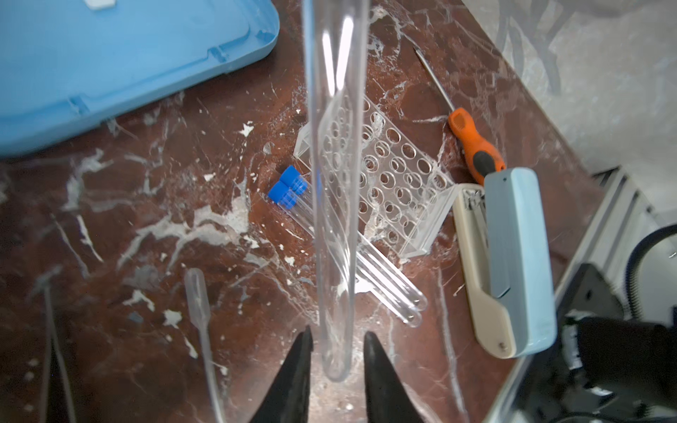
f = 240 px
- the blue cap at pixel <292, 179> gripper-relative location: left by 0.03 m, up by 0.02 m, forward by 0.12 m
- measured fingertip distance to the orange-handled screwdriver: 0.25 m
